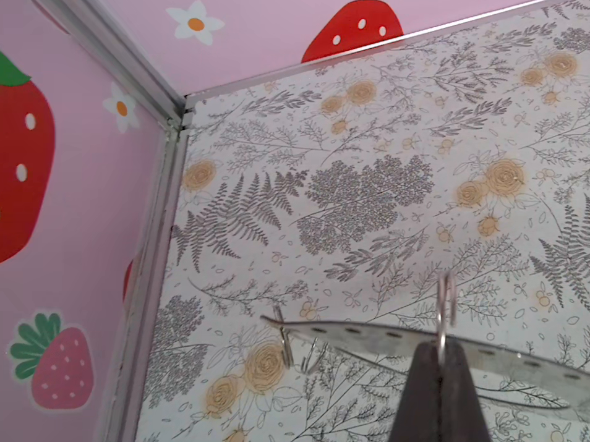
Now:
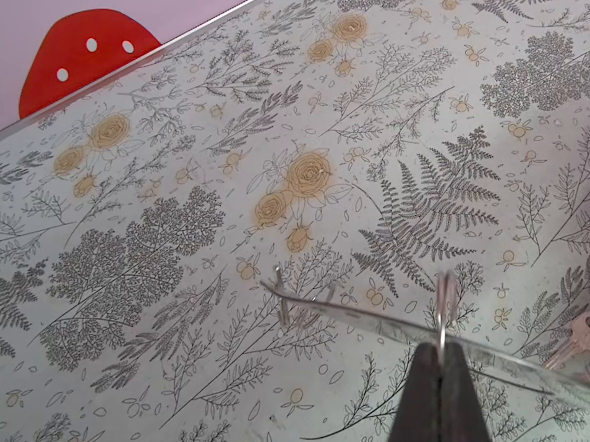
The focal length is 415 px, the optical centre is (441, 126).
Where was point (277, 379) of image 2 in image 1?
[453, 328]
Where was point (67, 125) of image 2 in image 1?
[334, 78]
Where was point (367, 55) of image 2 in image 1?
[572, 93]
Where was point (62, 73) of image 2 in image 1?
[336, 39]
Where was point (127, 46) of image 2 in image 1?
[382, 30]
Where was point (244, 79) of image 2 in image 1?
[465, 82]
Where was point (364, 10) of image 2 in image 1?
[577, 52]
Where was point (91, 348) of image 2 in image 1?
[328, 245]
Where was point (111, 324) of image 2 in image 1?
[343, 234]
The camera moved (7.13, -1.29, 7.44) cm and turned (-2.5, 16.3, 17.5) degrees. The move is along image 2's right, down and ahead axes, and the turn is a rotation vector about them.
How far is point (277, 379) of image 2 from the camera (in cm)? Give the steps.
Match in image 1: (453, 328)
Lens distortion: small, but non-square pixels can throw off triangulation
Depth ≈ 29.5 cm
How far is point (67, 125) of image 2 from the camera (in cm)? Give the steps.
Match in image 1: (334, 78)
Lens distortion: small
With the camera's turn undone = (334, 78) rotated by (2.5, -16.3, -17.5) degrees = (181, 111)
Shift in x = 181 − 67 = 114 px
Pixels from centre = 181 − 441 = -260 px
Depth = (focal length × move right − pixels from centre × move ahead) ÷ shift = (415 × 7.13 − (-260) × 7.44) ÷ 114 = (2958.95 − (-1934.4)) ÷ 114 = 4893.35 ÷ 114 = 42.9 cm
